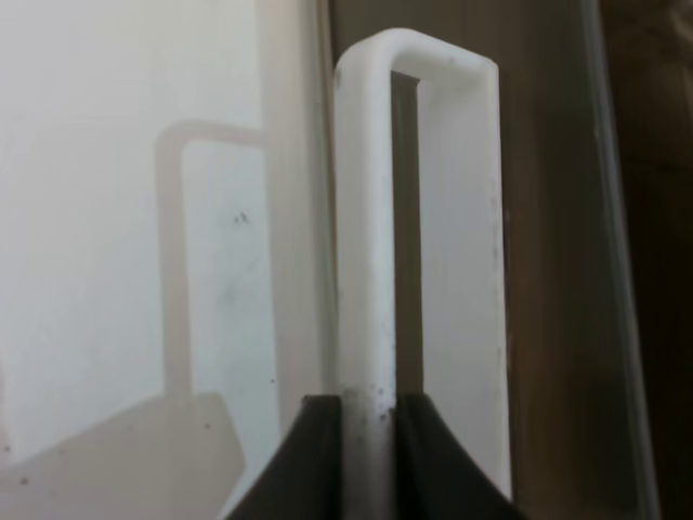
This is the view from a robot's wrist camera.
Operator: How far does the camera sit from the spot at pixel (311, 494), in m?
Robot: 0.084 metres
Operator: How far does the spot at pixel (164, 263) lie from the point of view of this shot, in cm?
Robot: 15.0 centimetres
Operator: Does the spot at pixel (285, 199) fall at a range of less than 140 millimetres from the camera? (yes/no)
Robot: No
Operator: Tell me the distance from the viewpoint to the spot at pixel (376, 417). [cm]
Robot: 10.3 centimetres
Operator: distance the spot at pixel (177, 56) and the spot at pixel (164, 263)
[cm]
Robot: 5.0 centimetres
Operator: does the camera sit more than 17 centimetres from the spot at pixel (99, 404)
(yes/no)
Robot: No
